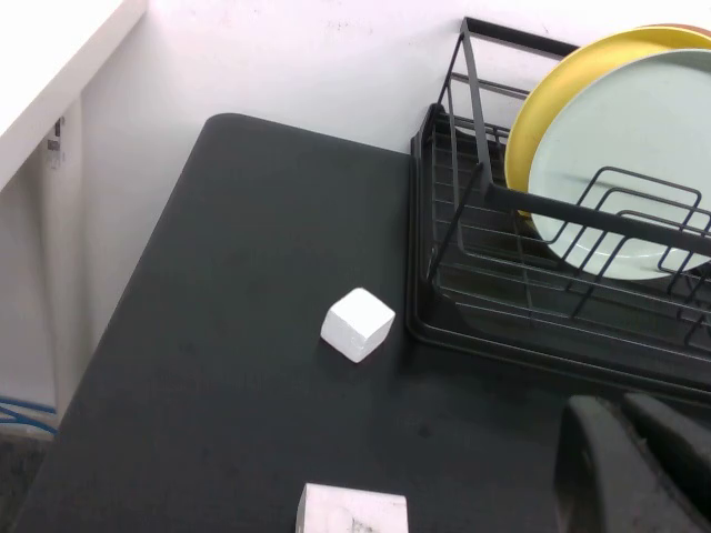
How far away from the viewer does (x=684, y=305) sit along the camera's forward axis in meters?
0.533

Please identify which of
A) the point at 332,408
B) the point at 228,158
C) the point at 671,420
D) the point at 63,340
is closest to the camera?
the point at 671,420

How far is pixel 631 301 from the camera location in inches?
22.06

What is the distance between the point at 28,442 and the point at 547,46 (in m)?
0.983

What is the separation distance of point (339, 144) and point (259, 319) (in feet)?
0.929

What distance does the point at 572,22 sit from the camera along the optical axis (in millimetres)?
652

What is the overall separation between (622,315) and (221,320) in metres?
0.317

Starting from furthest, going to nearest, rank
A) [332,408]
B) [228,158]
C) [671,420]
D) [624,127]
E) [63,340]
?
[63,340]
[228,158]
[624,127]
[332,408]
[671,420]

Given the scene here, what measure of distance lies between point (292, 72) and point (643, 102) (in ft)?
1.139

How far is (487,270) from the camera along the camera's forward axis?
0.540 meters

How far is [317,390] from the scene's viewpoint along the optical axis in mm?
424

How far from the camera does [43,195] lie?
0.731 metres

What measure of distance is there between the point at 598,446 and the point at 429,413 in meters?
0.346

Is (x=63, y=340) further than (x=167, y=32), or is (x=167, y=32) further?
(x=63, y=340)

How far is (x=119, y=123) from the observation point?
0.741 meters

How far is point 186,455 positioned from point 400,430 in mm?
130

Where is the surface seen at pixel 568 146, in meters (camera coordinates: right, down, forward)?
(0.168, -0.101, 0.524)

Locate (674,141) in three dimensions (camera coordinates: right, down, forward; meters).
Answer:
(0.248, -0.103, 0.519)

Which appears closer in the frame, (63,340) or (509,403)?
(509,403)

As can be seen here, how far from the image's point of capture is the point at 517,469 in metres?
0.413

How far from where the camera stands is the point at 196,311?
454mm

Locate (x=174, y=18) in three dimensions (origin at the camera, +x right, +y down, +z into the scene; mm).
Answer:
(-174, -254, 666)

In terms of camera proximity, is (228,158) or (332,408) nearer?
(332,408)
